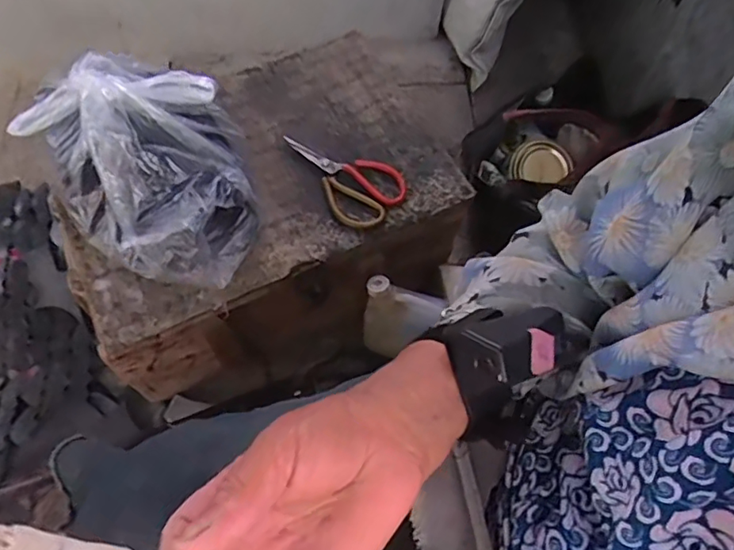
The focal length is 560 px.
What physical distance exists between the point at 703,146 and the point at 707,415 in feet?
0.38

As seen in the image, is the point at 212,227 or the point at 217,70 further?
the point at 217,70

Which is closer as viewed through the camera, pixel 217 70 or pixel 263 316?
pixel 263 316

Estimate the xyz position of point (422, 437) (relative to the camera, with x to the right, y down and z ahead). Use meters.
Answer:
(0.027, 0.078, 0.271)

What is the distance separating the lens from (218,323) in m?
0.65

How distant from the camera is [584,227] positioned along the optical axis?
32.4 centimetres

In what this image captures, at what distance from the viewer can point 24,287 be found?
82.0cm

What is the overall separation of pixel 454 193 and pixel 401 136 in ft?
0.34

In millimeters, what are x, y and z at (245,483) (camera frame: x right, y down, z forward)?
(-49, 83, 224)

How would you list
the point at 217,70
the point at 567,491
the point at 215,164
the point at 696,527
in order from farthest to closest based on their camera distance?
the point at 217,70 > the point at 215,164 > the point at 567,491 > the point at 696,527

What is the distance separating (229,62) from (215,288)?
1.936 feet

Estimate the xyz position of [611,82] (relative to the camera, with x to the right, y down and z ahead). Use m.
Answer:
(0.333, -0.262, 0.762)

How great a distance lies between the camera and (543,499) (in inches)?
12.47

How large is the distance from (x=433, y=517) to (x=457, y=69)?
0.77 metres

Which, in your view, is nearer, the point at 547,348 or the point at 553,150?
the point at 547,348

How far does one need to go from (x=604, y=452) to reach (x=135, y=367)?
1.816ft

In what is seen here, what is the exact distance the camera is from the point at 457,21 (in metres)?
0.88

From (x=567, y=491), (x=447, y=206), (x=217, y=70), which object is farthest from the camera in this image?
(x=217, y=70)

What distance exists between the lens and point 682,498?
0.759 ft

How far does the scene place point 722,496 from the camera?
0.747 ft

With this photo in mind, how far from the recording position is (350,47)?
78.2 centimetres

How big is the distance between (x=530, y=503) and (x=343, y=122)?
54.6cm

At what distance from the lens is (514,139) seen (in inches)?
30.26
